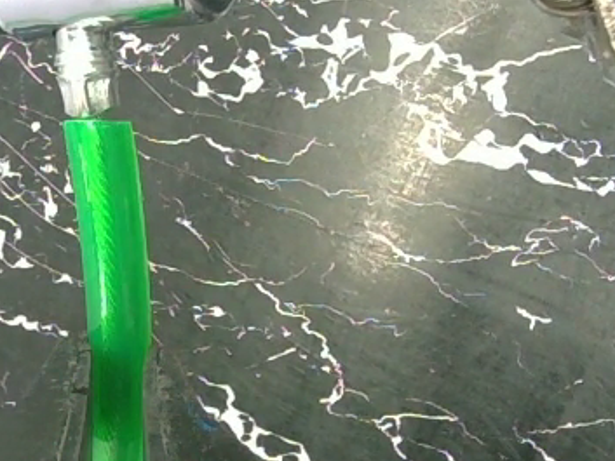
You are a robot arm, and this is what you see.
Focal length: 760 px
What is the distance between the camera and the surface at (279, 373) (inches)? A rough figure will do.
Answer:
Approximately 17 in
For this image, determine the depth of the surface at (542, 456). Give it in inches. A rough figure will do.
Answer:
Approximately 16 in
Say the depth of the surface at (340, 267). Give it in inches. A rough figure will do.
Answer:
Approximately 17 in
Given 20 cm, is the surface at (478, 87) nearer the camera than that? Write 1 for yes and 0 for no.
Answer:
0
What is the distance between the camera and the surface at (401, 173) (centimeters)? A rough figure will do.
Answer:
Approximately 42 cm
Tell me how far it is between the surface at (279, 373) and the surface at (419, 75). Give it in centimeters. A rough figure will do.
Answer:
Approximately 18 cm
